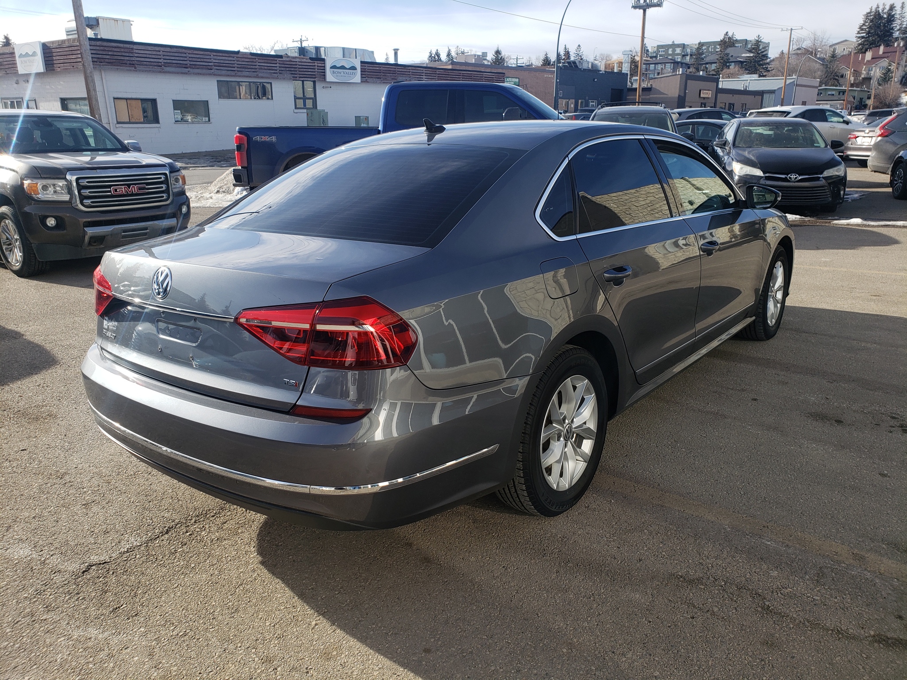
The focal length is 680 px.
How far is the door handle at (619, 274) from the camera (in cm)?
265.6
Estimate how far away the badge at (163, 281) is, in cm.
214.8
